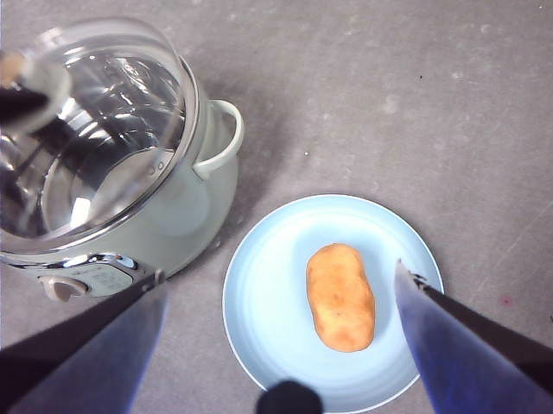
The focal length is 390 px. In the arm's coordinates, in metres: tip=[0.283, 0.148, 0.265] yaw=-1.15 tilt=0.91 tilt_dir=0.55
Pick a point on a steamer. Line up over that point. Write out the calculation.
Steamer: at (208, 191)
Going straight down, the gripper lands at: (324, 375)
Error right in the picture ≈ -0.095 m
Error up in the picture ≈ 0.148 m
Picture right, in the arm's axes = (cos(yaw), sin(yaw)) = (cos(-1.15), sin(-1.15)) = (0.408, -0.913)
Picture up, in the arm's axes = (-sin(yaw), cos(yaw)) = (0.913, 0.408)
Move = error right * picture right + error up * picture up = -0.095 * (0.408, -0.913) + 0.148 * (0.913, 0.408) = (0.096, 0.147) m
New position = tip + move = (0.283, 0.148) + (0.096, 0.147) = (0.379, 0.295) m
Distance to move = sqrt(0.096^2 + 0.147^2) = 0.176 m
Lined up before the move (within 0.02 m)? 0.176 >= 0.02, so no
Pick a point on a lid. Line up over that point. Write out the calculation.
Lid: at (96, 121)
Going straight down, the gripper lands at: (324, 375)
Error right in the picture ≈ -0.240 m
Error up in the picture ≈ 0.257 m
Picture right, in the arm's axes = (cos(yaw), sin(yaw)) = (cos(-1.15), sin(-1.15)) = (0.408, -0.913)
Picture up, in the arm's axes = (-sin(yaw), cos(yaw)) = (0.913, 0.408)
Move = error right * picture right + error up * picture up = -0.240 * (0.408, -0.913) + 0.257 * (0.913, 0.408) = (0.137, 0.324) m
New position = tip + move = (0.283, 0.148) + (0.137, 0.324) = (0.420, 0.472) m
Distance to move = sqrt(0.137^2 + 0.324^2) = 0.352 m
Lined up before the move (within 0.02 m)? 0.352 >= 0.02, so no
